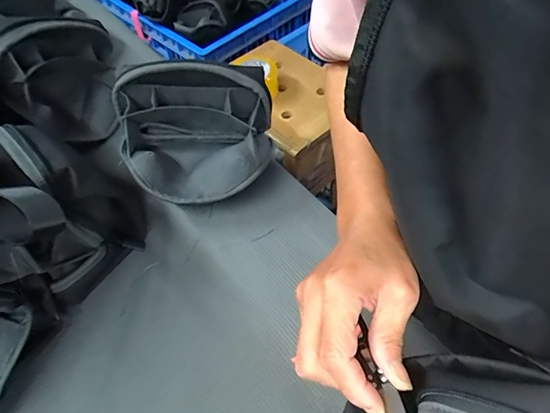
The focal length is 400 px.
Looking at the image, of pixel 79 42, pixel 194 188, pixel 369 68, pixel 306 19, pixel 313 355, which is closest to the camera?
pixel 369 68

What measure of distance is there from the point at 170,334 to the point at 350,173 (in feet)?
0.77

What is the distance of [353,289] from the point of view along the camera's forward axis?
0.22 metres

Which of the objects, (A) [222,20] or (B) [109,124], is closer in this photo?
(B) [109,124]

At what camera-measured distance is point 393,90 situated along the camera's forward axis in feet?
0.64

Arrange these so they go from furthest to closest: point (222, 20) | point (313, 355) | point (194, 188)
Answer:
1. point (222, 20)
2. point (194, 188)
3. point (313, 355)

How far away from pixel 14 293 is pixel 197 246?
0.555 feet

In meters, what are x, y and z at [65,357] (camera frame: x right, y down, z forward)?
(-0.192, 0.138, 0.366)

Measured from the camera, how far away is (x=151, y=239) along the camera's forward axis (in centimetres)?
44.3

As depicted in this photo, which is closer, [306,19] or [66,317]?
[66,317]

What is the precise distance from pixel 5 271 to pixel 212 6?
40.43 inches

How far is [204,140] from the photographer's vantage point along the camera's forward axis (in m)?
0.47

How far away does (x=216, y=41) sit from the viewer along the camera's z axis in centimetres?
113.2

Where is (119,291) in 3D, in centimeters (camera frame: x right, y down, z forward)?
(-15.9, 8.7, 40.8)

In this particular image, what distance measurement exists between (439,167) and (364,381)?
0.380 feet

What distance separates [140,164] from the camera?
42.9 cm

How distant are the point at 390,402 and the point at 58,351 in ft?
1.00

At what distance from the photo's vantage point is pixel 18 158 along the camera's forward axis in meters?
0.35

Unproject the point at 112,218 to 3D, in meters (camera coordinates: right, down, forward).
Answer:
(-0.160, 0.012, 0.393)

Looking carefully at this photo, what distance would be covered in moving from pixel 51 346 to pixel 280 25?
1193 millimetres

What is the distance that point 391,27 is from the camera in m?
0.18

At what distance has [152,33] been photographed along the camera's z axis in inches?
49.76

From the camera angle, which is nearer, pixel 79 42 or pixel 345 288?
pixel 345 288
